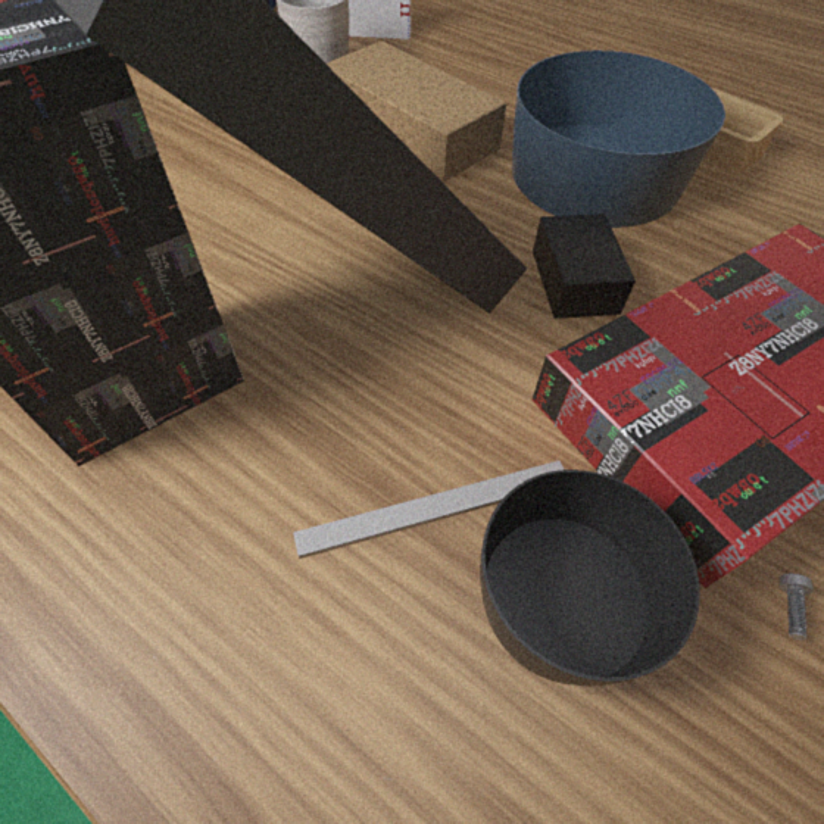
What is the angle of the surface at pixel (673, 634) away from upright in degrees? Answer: ~5°
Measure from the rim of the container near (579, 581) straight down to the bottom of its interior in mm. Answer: ~36 millimetres
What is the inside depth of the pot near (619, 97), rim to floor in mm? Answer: ~49 millimetres
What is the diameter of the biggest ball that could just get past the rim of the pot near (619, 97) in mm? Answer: ~127 millimetres
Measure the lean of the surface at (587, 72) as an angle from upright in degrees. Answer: ~5°
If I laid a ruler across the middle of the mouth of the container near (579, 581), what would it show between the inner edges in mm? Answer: ~74 millimetres
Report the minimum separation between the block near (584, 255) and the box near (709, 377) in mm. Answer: ~20 millimetres
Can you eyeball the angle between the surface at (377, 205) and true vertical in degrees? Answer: ~0°
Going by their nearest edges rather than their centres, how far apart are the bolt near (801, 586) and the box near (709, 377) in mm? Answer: ~13 millimetres
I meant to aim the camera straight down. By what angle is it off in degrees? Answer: ~35°
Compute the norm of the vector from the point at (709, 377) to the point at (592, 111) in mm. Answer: ~271 millimetres
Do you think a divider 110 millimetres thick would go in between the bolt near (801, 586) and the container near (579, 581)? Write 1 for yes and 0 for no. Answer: 0
